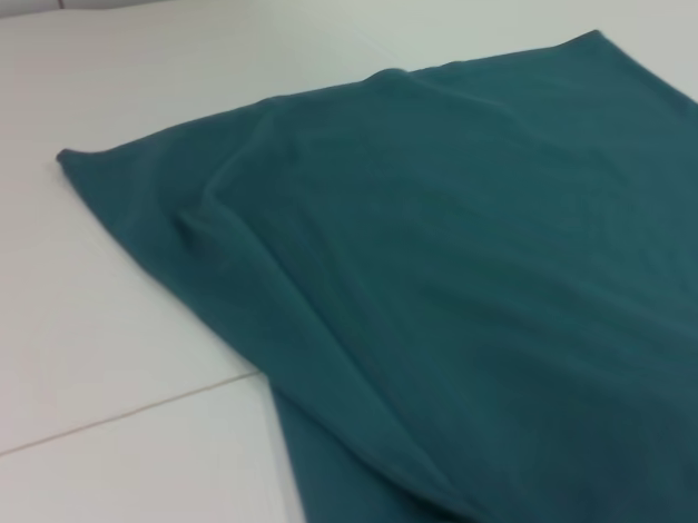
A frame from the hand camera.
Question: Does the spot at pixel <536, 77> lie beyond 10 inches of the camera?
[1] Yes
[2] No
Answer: 1

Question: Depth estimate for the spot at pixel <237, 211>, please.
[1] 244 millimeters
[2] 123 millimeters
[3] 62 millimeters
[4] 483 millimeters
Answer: 4

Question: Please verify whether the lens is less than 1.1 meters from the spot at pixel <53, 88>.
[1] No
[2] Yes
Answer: 2

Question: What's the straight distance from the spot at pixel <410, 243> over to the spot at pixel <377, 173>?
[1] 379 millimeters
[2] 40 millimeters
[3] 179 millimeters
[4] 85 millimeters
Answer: 4

